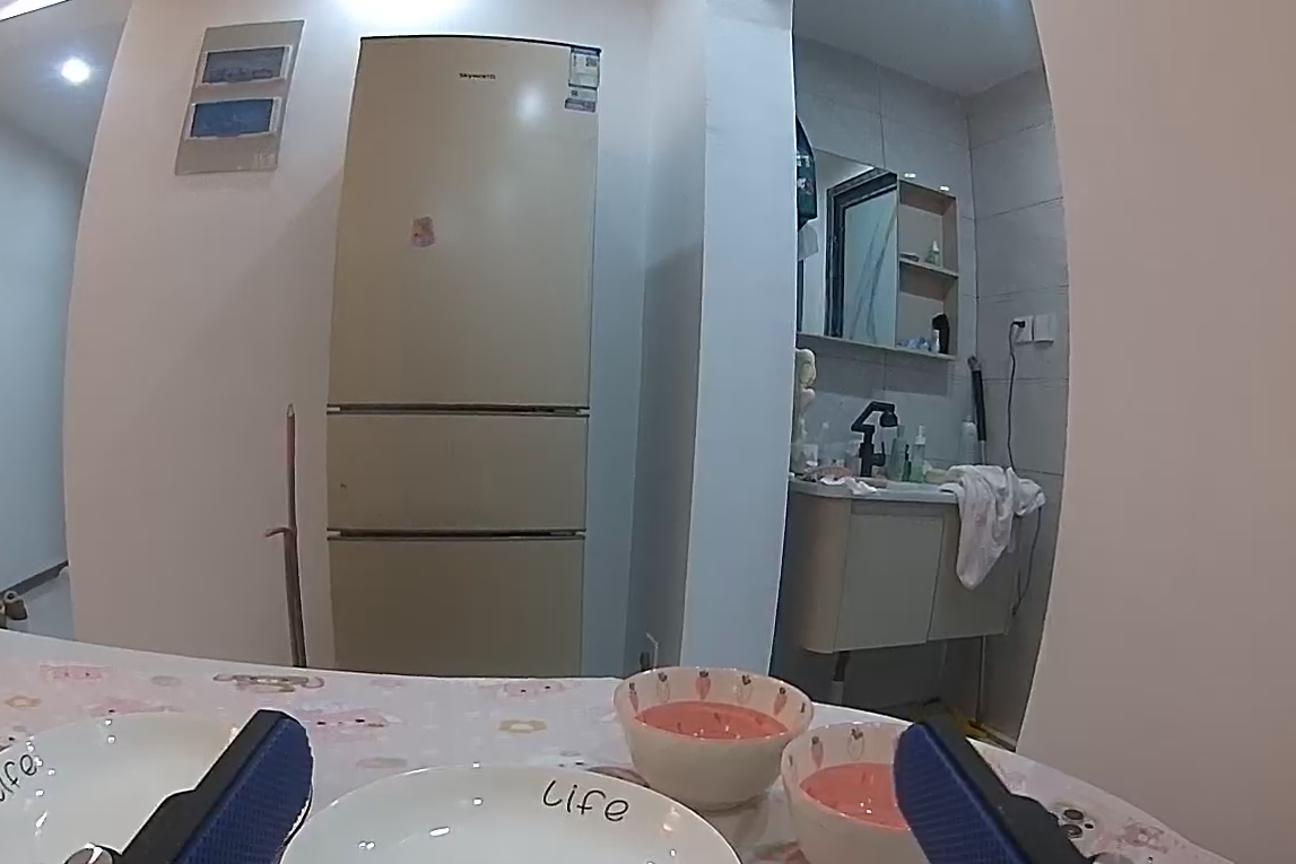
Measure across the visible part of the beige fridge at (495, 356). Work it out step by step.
Real span: about 51.4 cm
Edges: (331, 352), (588, 359)
Span in the image = sqrt((588 - 331)^2 + (359 - 352)^2) = 257 px
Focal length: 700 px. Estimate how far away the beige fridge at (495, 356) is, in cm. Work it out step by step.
Depth = focal length * real span / span in the image = 700 * 51.4 / 257 = 140.0 cm
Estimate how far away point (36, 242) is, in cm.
251.1
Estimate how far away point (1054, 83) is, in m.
0.478
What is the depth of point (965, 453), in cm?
211.8
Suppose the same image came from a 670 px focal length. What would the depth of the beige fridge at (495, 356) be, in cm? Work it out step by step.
Depth = focal length * real span / span in the image = 670 * 51.4 / 257 = 134.0 cm
